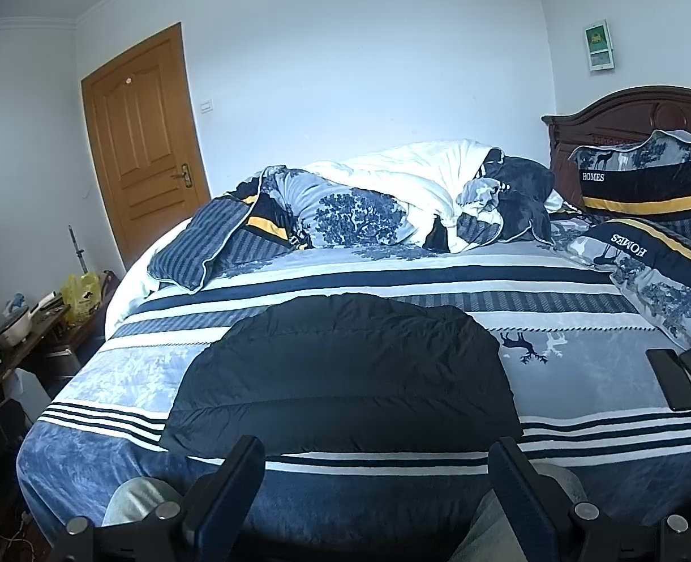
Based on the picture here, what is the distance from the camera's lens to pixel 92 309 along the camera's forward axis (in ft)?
5.294

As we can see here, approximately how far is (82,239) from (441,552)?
2.882 m

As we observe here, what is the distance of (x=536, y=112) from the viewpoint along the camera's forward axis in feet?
6.225

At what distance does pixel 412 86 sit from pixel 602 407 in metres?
2.098

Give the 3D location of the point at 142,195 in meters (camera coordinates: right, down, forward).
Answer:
(-1.556, -0.721, 2.321)

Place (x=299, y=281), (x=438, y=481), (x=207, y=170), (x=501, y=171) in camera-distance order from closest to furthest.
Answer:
(x=438, y=481) < (x=299, y=281) < (x=501, y=171) < (x=207, y=170)

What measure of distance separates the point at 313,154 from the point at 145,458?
2.046m

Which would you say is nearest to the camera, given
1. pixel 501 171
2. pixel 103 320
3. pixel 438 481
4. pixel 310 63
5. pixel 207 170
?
pixel 438 481

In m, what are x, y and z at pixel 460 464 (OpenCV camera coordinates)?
(0.147, 0.232, 0.386)

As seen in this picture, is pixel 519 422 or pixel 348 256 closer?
pixel 519 422

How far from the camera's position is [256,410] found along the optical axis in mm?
457

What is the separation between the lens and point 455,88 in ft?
6.294

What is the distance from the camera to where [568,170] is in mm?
1421

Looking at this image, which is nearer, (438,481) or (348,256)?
(438,481)

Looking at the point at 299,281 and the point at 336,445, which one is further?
the point at 299,281

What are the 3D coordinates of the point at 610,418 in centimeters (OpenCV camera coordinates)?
(40.7, 19.2, 38.9)

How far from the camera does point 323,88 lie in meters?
1.992

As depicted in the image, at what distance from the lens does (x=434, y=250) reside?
109.0cm

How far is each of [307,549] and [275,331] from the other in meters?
0.348

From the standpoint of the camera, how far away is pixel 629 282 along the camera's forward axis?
704 millimetres

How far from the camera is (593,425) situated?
1.274 ft

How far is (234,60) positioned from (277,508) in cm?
246.0

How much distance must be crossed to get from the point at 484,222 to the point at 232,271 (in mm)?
902
